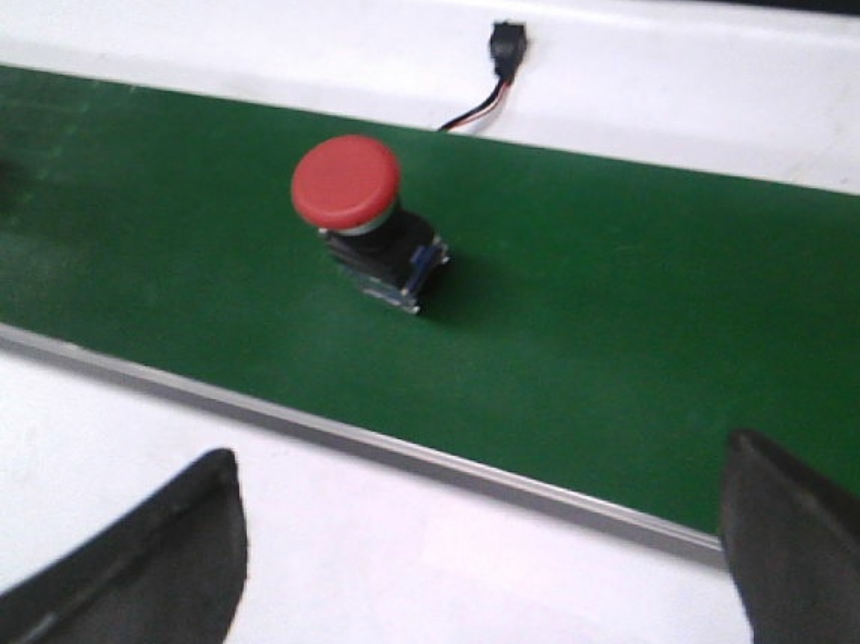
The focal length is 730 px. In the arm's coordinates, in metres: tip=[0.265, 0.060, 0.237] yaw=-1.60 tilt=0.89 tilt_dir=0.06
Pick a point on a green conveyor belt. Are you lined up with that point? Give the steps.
Green conveyor belt: pixel (625, 311)
Where the gripper would land, going straight down: (555, 637)
Gap right in the image ≈ 0.039 m
Gap up in the image ≈ 0.109 m
Image right, in the arm's axes = (cos(yaw), sin(yaw)) = (cos(-1.60), sin(-1.60)) = (-0.029, -1.000)
Image up, in the arm's axes = (-sin(yaw), cos(yaw)) = (1.000, -0.029)
Move = gap right × image right + gap up × image up = 0.039 × (-0.029, -1.000) + 0.109 × (1.000, -0.029) = (0.108, -0.042) m
Goal = tip + move = (0.265, 0.060) + (0.108, -0.042) = (0.373, 0.018) m
Length of the move = √(0.108² + (-0.042)²) = 0.116 m
Lined up (within 0.02 m)? 0.116 ≥ 0.02, so no
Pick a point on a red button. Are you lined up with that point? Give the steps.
Red button: pixel (347, 178)
Where the gripper would land, going straight down: (555, 637)
Gap right in the image ≈ -0.049 m
Gap up in the image ≈ 0.117 m
Image right, in the arm's axes = (cos(yaw), sin(yaw)) = (cos(-1.60), sin(-1.60)) = (-0.029, -1.000)
Image up, in the arm's axes = (-sin(yaw), cos(yaw)) = (1.000, -0.029)
Move = gap right × image right + gap up × image up = -0.049 × (-0.029, -1.000) + 0.117 × (1.000, -0.029) = (0.118, 0.046) m
Goal = tip + move = (0.265, 0.060) + (0.118, 0.046) = (0.383, 0.106) m
Length of the move = √(0.118² + 0.046²) = 0.127 m
Lined up (within 0.02 m)? 0.127 ≥ 0.02, so no
